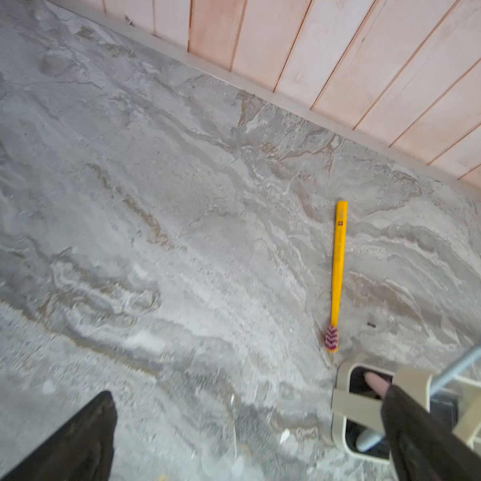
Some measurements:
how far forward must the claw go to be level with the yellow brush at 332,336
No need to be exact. about 153 mm
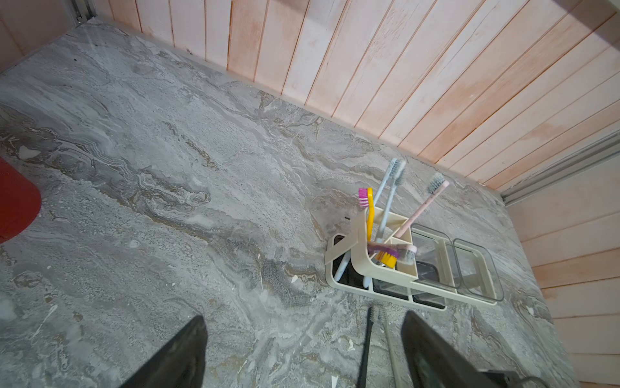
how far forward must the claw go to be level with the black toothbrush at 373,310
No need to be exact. about 168 mm
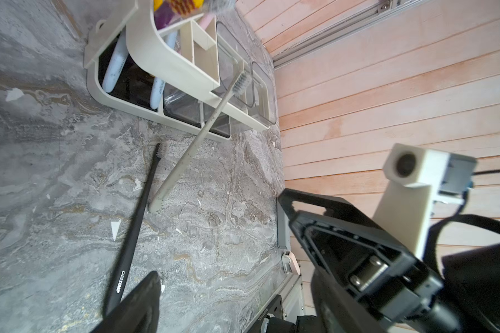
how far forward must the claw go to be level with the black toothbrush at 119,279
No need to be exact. about 60 mm
